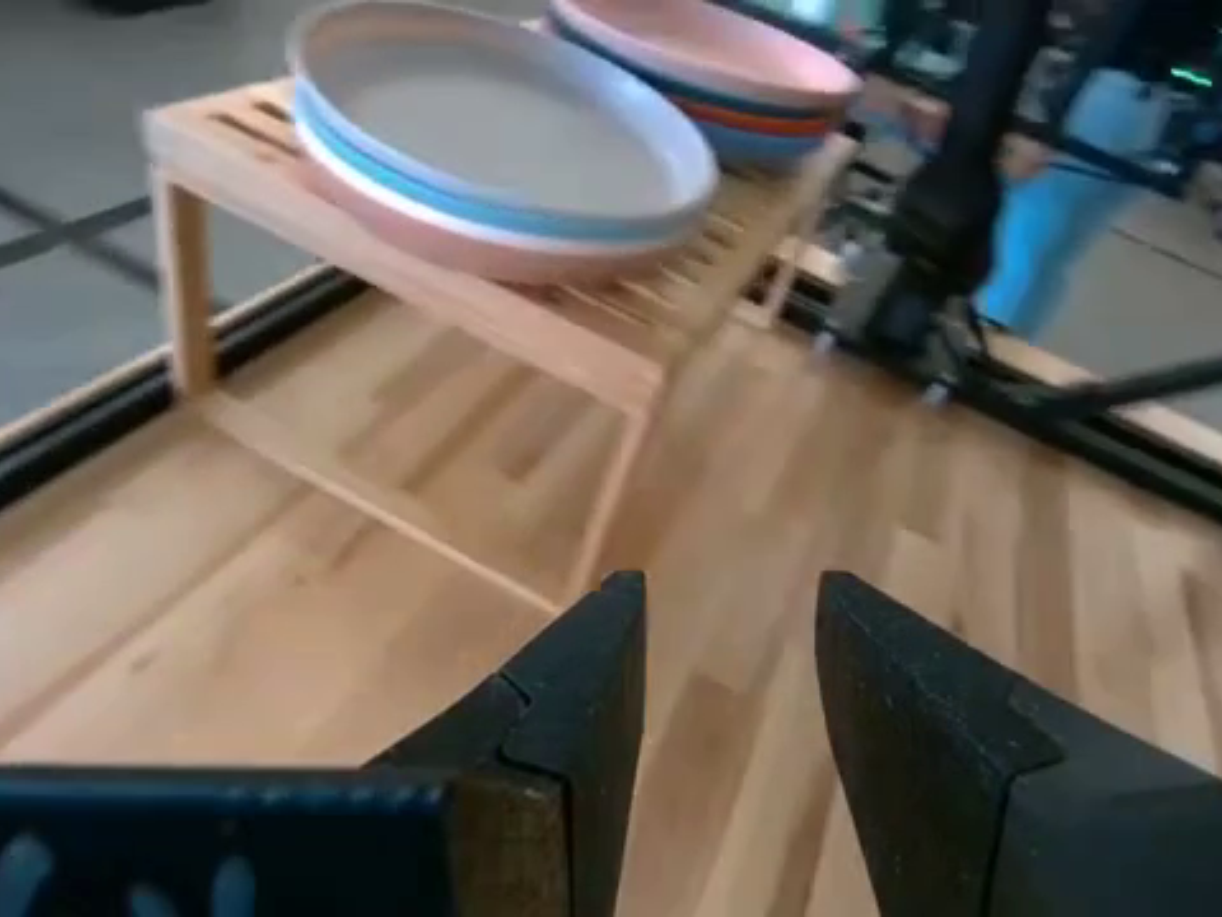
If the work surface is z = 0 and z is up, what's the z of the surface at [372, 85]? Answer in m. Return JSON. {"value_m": 0.198}
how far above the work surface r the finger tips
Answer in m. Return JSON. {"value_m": 0.264}
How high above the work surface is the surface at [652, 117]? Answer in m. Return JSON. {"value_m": 0.207}
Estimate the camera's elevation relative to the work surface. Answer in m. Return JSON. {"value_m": 0.344}
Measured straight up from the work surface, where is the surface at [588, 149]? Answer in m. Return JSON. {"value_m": 0.191}
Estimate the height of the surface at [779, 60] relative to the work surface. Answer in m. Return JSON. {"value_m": 0.216}
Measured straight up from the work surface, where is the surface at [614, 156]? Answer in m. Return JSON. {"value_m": 0.193}
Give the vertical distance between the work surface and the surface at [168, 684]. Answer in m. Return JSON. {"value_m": 0.000}
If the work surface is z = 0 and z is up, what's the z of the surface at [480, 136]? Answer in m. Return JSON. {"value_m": 0.188}
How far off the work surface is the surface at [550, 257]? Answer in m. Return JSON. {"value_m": 0.188}
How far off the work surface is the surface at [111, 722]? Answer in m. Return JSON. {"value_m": 0.000}
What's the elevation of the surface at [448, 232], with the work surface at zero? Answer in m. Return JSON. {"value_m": 0.187}
